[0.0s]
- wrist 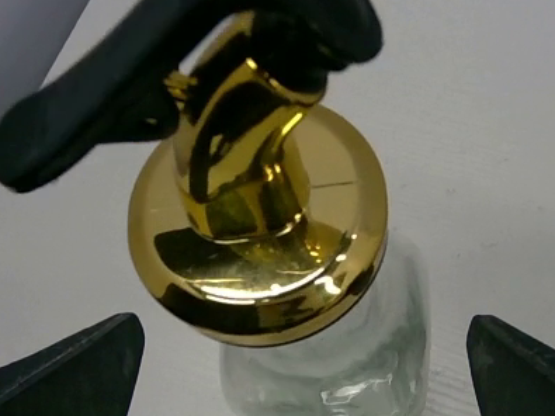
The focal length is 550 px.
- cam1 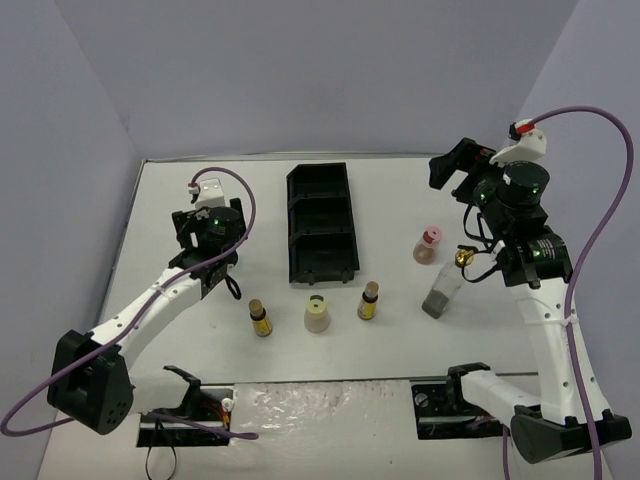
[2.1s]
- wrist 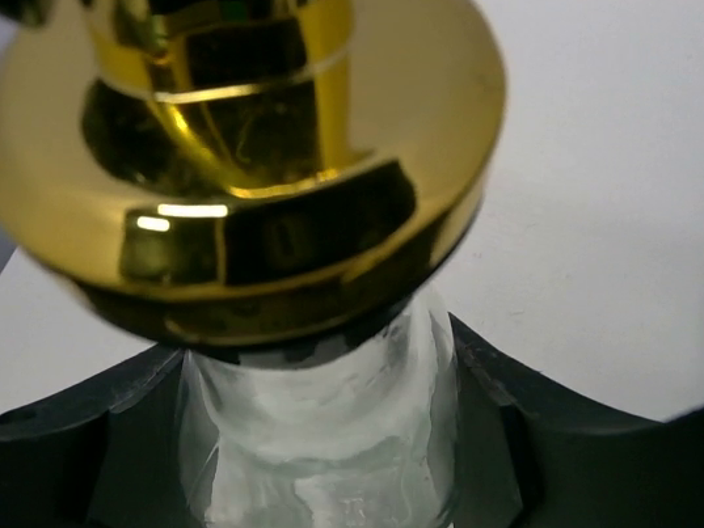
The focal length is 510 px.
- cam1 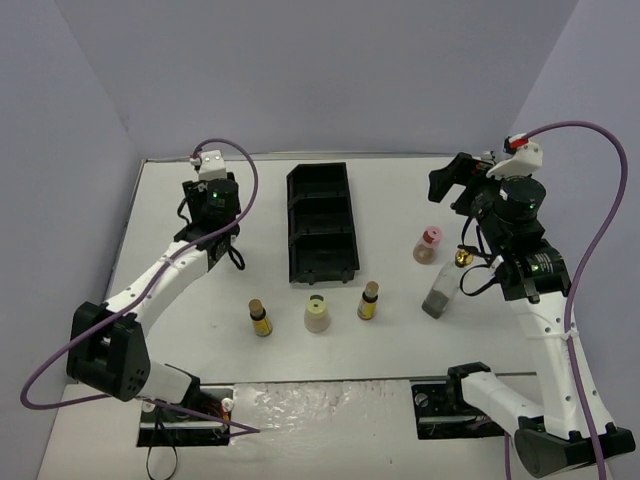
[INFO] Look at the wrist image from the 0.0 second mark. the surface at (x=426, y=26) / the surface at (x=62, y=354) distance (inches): 14
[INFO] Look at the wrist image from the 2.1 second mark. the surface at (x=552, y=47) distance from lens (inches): 14
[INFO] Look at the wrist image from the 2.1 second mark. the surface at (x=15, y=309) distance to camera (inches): 14
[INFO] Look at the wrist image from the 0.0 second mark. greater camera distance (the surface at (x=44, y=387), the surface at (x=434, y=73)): surface at (x=434, y=73)
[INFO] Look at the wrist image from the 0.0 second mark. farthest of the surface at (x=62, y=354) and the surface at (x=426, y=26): surface at (x=426, y=26)
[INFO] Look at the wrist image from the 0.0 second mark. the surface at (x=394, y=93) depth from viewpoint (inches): 15
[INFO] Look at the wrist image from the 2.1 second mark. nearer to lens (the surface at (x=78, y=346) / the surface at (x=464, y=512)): surface at (x=464, y=512)
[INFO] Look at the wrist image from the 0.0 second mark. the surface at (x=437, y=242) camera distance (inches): 13
